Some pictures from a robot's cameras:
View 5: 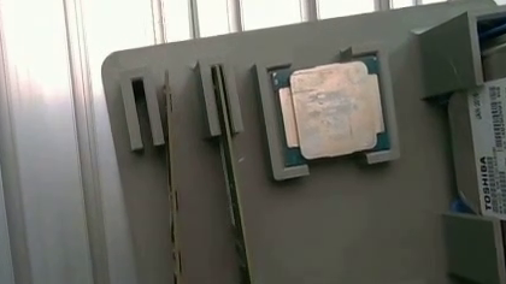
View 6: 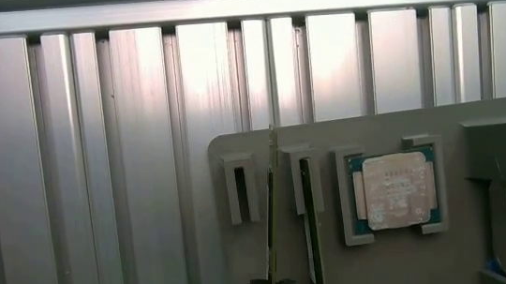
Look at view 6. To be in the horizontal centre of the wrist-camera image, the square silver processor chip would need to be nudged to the left.
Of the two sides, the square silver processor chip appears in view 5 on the right.
